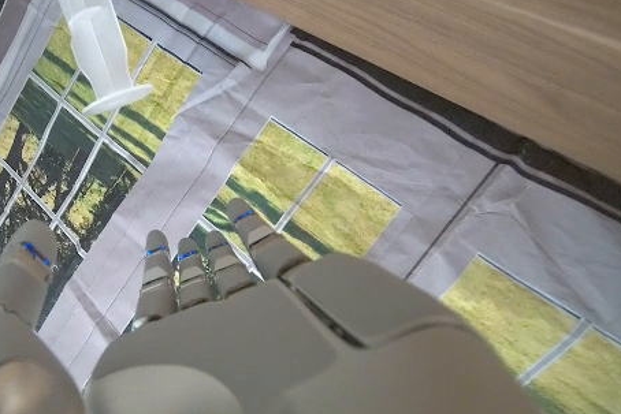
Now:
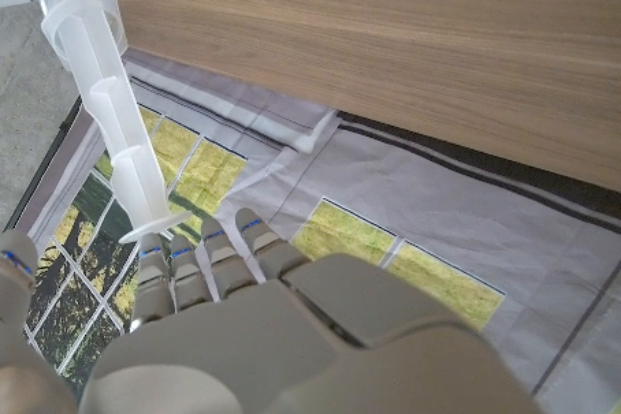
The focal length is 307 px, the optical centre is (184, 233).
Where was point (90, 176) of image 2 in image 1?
[30, 82]
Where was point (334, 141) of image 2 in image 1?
[285, 59]
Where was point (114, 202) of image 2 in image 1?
[59, 112]
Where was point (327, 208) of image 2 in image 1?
[273, 128]
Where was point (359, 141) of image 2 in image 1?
[307, 61]
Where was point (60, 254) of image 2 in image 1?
[3, 170]
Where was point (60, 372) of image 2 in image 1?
hidden
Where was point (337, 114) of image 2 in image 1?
[290, 29]
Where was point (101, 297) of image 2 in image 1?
[54, 213]
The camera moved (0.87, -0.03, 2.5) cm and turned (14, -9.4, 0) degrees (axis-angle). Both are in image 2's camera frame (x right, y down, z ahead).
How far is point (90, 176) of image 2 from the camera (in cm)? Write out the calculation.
Match in image 1: (30, 82)
Lens distortion: small, but non-square pixels can throw off triangulation
Depth ≈ 78.8 cm
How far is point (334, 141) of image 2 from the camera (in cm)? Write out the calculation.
Match in image 1: (285, 59)
Lens distortion: small, but non-square pixels can throw off triangulation
Depth ≈ 49.7 cm
